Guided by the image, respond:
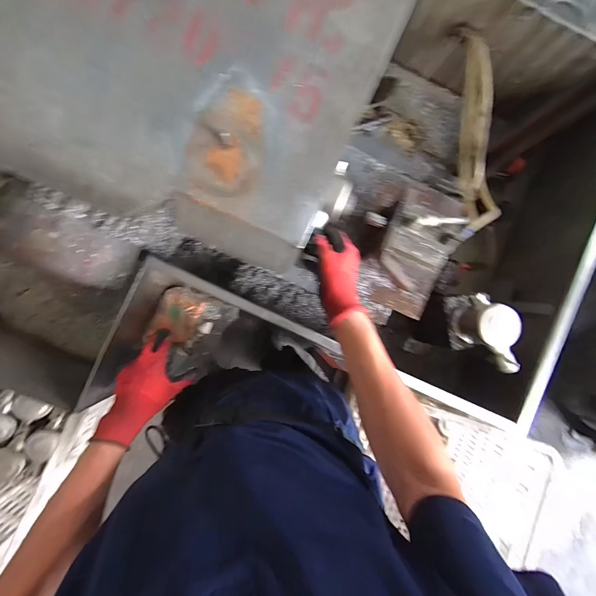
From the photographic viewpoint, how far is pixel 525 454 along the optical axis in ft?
2.119

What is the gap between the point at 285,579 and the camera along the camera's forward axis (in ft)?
0.610

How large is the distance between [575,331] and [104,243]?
250.0 cm

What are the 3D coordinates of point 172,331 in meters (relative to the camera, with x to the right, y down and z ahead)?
(-0.246, 0.065, 0.573)

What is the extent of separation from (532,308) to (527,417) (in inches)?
13.84

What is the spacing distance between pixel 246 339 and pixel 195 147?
1.142 meters

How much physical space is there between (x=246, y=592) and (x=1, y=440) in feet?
2.853

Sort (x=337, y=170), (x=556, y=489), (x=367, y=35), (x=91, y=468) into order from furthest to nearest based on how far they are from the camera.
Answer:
(x=556, y=489)
(x=337, y=170)
(x=91, y=468)
(x=367, y=35)

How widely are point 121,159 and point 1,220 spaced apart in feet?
2.222

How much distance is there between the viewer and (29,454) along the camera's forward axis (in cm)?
70.0

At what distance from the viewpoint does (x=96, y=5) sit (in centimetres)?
30.6

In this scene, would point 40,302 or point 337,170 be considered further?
point 40,302

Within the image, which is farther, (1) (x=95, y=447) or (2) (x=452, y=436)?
(2) (x=452, y=436)

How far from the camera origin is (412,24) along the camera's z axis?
0.661 m

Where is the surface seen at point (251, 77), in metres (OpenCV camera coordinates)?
(-0.053, -0.248, 0.327)

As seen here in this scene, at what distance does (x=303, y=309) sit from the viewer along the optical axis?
694 millimetres

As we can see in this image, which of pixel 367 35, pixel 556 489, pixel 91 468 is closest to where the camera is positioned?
pixel 367 35

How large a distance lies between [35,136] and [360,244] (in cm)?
48.6

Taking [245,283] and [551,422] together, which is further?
[551,422]

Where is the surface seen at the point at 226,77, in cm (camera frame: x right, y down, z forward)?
(-8.0, -24.6, 32.4)

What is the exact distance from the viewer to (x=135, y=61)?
1.030 ft

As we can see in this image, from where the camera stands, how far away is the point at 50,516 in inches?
13.17

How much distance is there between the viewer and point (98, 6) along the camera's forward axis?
306 mm
